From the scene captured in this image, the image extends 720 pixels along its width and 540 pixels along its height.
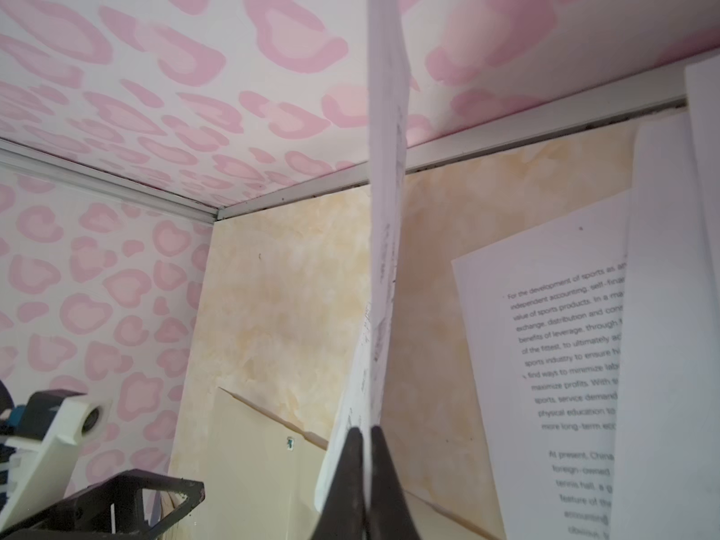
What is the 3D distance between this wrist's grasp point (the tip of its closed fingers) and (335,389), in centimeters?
20.5

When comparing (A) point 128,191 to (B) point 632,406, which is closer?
(B) point 632,406

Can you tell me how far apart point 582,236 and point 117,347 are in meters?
0.758

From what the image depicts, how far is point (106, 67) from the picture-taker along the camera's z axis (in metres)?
0.264

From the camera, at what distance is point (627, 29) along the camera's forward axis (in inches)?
6.07

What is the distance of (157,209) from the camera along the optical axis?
63.3 cm

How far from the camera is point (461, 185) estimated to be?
0.751ft

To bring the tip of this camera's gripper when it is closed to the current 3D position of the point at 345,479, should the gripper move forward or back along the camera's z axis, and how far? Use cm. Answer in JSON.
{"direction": "back", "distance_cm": 2.3}

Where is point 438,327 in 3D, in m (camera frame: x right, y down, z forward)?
(0.058, 0.040, 0.223)

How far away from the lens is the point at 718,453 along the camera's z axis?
12.1cm

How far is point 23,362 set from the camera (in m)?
0.515

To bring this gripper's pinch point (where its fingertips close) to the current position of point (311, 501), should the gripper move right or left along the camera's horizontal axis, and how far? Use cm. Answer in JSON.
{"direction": "left", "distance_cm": 4.6}

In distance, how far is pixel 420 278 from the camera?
24.1cm

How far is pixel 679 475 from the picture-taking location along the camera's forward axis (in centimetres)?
12.7

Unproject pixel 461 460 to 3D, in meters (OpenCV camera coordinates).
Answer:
(0.066, 0.116, 0.195)

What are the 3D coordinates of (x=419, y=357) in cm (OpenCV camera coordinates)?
(4.5, 6.3, 23.0)

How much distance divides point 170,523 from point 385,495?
0.320 metres

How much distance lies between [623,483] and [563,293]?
8.7 centimetres

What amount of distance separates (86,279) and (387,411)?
0.625m

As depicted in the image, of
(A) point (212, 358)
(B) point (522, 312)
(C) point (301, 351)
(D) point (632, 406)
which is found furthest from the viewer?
(A) point (212, 358)

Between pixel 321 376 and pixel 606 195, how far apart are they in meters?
0.265

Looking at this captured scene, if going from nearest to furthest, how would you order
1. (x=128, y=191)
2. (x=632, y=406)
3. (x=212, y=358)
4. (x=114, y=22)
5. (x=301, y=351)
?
(x=632, y=406) → (x=114, y=22) → (x=301, y=351) → (x=212, y=358) → (x=128, y=191)

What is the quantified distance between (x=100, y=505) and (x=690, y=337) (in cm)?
42.8

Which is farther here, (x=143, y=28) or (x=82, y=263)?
(x=82, y=263)

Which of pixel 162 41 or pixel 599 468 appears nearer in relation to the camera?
pixel 599 468

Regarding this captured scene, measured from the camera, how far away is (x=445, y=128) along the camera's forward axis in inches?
10.19

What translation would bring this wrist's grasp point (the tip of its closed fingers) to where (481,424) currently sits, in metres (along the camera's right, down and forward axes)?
(0.077, 0.041, 0.096)
